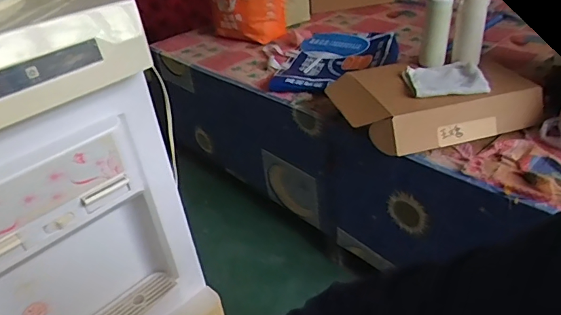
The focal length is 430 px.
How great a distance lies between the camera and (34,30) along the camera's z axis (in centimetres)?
36.9

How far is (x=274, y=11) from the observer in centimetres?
154.3

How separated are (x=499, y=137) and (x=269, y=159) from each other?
65.8 cm

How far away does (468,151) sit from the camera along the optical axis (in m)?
0.900

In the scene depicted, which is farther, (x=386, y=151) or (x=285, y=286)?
(x=285, y=286)

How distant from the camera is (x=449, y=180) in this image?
2.776 feet

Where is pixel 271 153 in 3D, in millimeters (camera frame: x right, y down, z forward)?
(-28, -13, 1317)

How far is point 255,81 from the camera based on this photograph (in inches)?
51.09

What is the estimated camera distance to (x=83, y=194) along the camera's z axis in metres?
0.467

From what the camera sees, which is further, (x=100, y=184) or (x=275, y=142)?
(x=275, y=142)

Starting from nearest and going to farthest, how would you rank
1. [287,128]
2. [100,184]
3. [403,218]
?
[100,184] → [403,218] → [287,128]

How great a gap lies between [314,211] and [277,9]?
74.1 cm

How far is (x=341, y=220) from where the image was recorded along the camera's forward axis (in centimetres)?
121.2

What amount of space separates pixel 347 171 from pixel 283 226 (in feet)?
1.509

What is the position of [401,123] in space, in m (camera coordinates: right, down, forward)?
(0.248, -0.070, 0.888)

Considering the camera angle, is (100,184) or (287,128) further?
(287,128)

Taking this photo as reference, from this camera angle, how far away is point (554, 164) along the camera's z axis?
82.1 cm

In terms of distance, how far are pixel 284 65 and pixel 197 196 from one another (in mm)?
558

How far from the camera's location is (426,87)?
3.063 feet

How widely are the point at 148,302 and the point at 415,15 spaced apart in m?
1.310

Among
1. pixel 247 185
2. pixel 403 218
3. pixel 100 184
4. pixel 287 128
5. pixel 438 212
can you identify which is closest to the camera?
pixel 100 184

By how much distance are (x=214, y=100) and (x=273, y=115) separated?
0.326 meters

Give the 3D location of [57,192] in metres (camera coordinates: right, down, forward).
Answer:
(-0.229, 0.036, 0.447)
